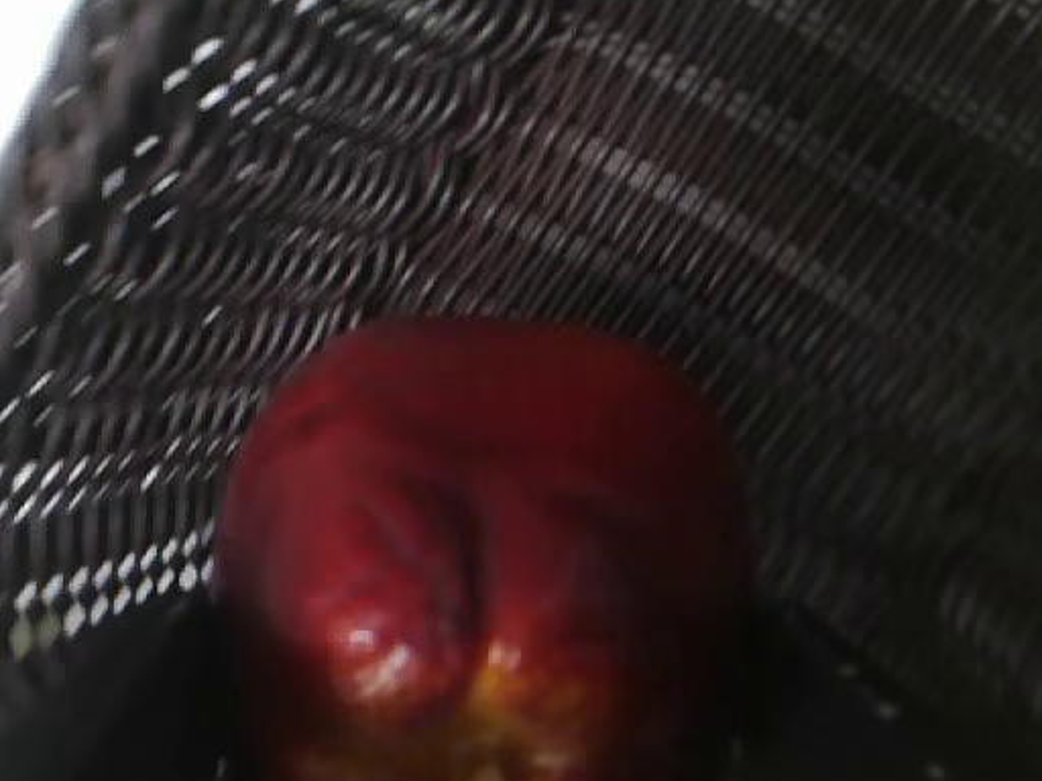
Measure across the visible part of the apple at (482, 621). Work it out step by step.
Actual size ~ 5.6 cm
Opposite edges: (226, 621), (743, 621)
Apparent size = 743 - 226 = 517 px
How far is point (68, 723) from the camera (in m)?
0.088
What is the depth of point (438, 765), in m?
0.099
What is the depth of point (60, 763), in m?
0.082
